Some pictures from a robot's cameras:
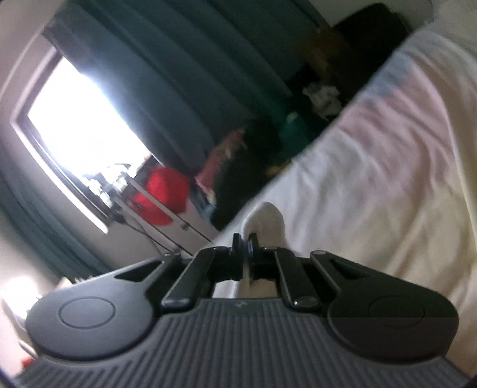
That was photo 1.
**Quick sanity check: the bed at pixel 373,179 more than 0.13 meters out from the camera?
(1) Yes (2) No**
(1) Yes

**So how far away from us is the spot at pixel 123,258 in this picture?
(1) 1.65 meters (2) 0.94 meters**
(1) 1.65 meters

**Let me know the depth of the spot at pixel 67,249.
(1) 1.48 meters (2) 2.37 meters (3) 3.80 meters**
(1) 1.48 meters

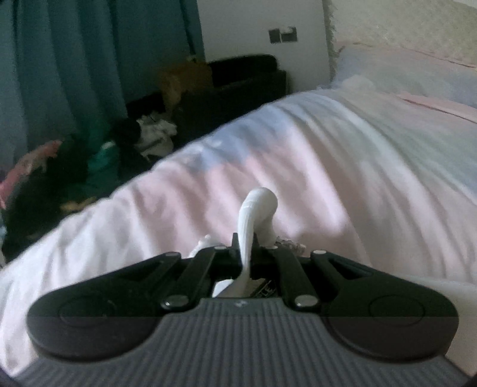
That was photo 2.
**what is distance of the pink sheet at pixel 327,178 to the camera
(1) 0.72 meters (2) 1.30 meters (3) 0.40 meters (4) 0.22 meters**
(4) 0.22 meters

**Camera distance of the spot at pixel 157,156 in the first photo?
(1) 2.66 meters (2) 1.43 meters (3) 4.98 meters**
(2) 1.43 meters

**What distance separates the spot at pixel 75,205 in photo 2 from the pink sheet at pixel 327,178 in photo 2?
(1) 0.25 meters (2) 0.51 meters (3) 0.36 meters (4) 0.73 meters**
(4) 0.73 meters

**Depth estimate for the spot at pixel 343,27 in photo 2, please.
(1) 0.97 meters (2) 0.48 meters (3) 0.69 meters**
(3) 0.69 meters

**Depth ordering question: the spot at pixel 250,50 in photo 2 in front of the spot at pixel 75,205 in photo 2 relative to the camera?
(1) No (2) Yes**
(1) No

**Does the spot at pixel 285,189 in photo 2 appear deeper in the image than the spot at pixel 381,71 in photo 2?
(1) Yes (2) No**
(2) No

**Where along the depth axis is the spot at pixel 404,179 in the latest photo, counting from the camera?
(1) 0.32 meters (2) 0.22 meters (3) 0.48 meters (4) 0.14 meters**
(2) 0.22 meters

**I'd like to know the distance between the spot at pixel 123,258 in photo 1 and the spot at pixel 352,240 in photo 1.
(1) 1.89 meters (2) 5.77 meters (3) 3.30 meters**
(1) 1.89 meters

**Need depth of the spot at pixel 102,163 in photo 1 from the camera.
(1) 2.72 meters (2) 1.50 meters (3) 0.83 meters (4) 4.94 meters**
(2) 1.50 meters

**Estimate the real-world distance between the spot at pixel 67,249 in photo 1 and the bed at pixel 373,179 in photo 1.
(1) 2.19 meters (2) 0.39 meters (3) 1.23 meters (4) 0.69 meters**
(1) 2.19 meters

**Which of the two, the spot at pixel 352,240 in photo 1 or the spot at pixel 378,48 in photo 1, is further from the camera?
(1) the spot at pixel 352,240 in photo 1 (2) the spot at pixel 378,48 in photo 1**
(2) the spot at pixel 378,48 in photo 1

